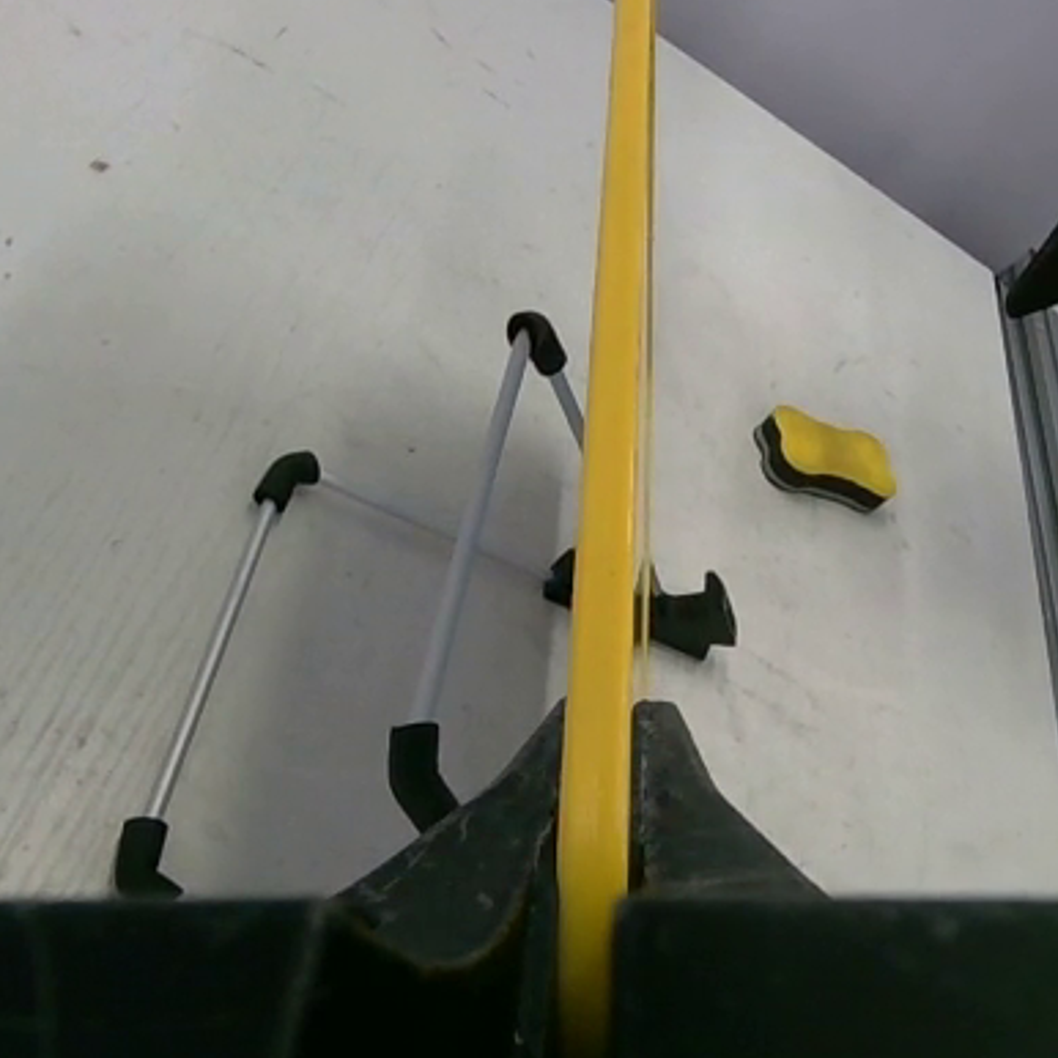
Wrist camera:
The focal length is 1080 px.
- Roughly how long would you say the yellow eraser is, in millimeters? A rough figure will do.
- The longest side of the yellow eraser is approximately 75 mm.
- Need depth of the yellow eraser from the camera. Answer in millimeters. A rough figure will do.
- The scene depth at the yellow eraser is 511 mm.
